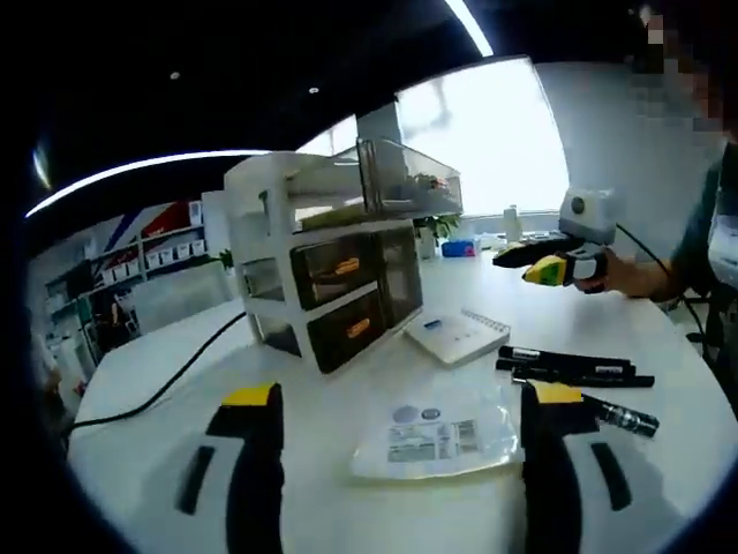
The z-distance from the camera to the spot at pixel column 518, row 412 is 14.4 cm.
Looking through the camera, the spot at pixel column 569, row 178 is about 162.2 cm away.
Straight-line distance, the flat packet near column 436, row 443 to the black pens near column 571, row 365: 13.3 cm.
